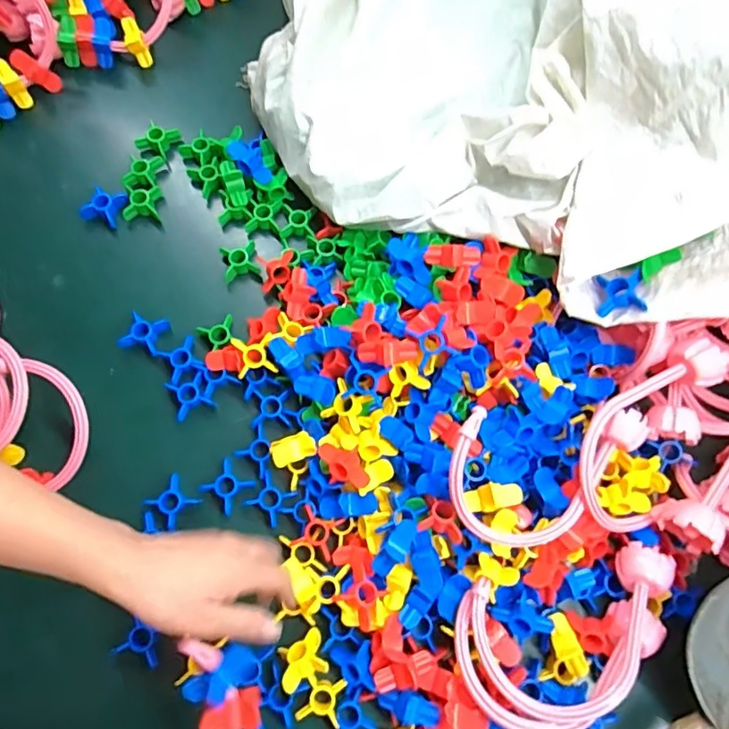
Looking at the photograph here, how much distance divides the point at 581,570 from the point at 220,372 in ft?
1.344

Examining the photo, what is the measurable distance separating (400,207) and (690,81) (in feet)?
0.860

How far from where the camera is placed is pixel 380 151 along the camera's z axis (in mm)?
561

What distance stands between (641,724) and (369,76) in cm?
71.1

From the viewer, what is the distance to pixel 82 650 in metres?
0.519

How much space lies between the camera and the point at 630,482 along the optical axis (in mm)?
520

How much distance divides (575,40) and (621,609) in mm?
518

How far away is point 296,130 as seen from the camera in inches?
22.39

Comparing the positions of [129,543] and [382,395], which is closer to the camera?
[129,543]

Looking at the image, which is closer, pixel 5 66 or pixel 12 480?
pixel 12 480

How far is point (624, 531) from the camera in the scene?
505 mm

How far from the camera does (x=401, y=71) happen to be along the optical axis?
0.551 metres

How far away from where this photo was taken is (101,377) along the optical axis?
57.1cm

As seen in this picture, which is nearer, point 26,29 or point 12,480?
point 12,480

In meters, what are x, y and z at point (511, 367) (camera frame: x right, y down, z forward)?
(0.139, 0.003, 0.498)

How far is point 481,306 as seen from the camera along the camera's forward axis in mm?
510

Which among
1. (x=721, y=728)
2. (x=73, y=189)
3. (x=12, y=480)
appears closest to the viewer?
(x=12, y=480)

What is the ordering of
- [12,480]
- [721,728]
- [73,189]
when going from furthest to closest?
[73,189], [721,728], [12,480]

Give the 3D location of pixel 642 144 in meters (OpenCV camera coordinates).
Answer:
(0.239, -0.189, 0.454)

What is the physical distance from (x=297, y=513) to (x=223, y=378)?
6.31 inches

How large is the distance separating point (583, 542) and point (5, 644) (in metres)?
0.562

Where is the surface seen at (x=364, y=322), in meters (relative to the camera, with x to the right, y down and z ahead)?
(0.000, -0.040, 0.501)

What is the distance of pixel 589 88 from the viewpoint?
46.1cm
